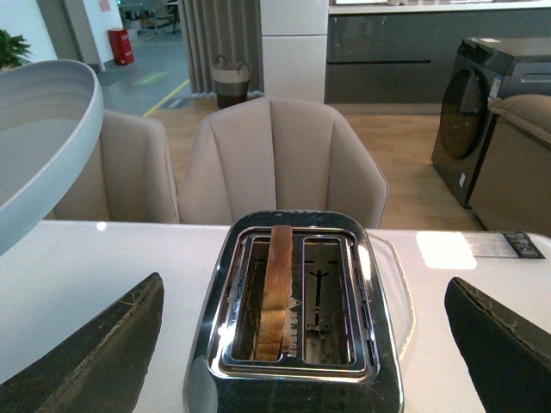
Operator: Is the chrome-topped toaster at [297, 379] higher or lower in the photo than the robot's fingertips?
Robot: Lower.
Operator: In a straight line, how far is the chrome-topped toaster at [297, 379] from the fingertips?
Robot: 15.7 cm.
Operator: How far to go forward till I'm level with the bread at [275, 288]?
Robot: 11.2 cm.
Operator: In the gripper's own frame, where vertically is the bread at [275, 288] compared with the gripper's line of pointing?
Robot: Down 10.5 cm.
